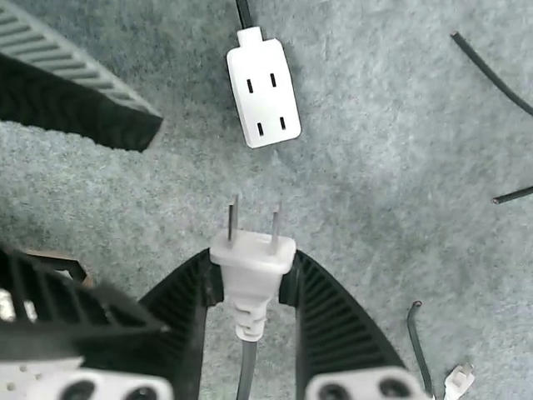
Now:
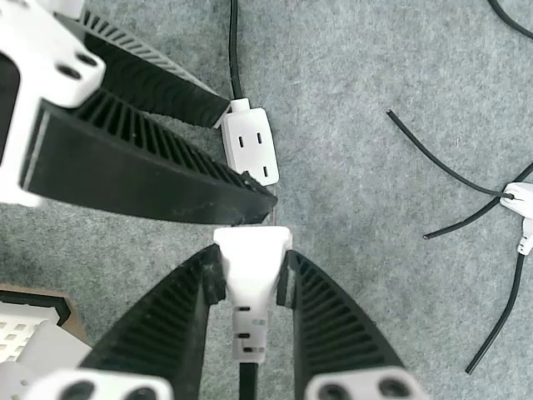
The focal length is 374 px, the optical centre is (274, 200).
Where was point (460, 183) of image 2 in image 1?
out of view
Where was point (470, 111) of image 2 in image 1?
out of view
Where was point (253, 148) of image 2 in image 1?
[266, 94]
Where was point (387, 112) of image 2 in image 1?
[452, 36]
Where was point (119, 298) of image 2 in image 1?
[130, 264]
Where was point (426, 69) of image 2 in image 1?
out of view
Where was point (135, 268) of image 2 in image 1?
[144, 234]
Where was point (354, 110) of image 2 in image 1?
[405, 34]
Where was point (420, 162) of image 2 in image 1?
[496, 102]
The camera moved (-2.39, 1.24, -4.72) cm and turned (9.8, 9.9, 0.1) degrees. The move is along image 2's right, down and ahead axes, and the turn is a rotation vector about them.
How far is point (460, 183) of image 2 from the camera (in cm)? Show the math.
In image 1: out of view, so can't triangulate
Estimated depth ≈ 30.1 cm
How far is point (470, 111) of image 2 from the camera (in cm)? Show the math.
In image 1: out of view, so can't triangulate
Estimated depth ≈ 28.8 cm
